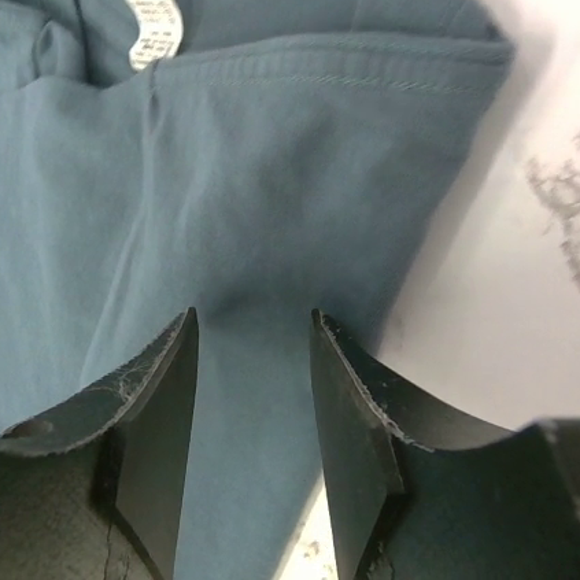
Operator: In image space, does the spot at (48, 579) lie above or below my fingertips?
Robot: Below.
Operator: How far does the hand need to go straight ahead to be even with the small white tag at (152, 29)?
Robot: 0.100 m.
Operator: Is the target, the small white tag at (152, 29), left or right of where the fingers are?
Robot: Left.
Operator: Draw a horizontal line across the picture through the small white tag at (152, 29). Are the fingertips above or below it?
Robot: Below.
